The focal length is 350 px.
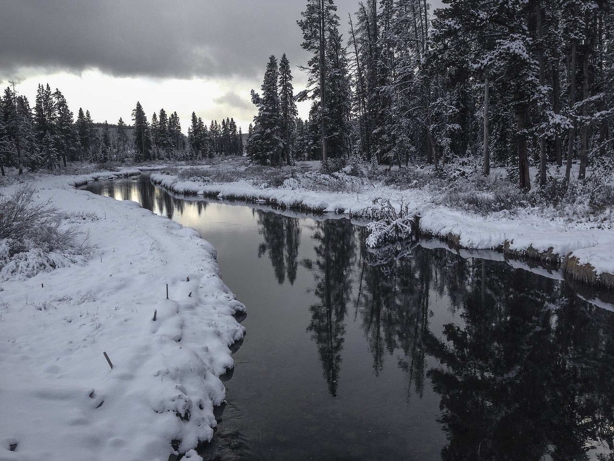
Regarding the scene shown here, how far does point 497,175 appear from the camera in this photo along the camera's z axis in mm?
19188

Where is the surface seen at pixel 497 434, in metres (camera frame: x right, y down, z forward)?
(2.42, 2.59, 4.45)

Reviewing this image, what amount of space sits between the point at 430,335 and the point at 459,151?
2589 cm

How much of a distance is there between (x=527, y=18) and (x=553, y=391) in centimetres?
1682

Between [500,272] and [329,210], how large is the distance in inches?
434

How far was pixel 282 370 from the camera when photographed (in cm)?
599

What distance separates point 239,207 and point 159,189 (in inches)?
630

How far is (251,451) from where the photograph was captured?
424 cm

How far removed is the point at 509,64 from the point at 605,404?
41.1ft

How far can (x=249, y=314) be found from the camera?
827cm

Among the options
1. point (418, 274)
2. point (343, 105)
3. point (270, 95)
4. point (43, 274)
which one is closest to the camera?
point (43, 274)

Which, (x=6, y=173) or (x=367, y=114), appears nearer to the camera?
(x=367, y=114)

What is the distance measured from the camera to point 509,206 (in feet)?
45.2

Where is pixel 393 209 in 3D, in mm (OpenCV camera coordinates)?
(3588, -885, 14508)

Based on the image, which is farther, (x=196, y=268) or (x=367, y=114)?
(x=367, y=114)

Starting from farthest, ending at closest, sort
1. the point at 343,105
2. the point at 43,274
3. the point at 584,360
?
the point at 343,105, the point at 43,274, the point at 584,360

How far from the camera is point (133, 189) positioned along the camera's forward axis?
36438mm

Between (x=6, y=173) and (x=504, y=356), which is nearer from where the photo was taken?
(x=504, y=356)

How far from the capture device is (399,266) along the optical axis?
1141cm

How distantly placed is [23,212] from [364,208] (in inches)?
556

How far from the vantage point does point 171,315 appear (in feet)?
20.7

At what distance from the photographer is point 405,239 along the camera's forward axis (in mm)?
14523

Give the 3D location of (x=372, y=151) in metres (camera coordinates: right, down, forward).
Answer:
(6.59, -7.83, 34.97)
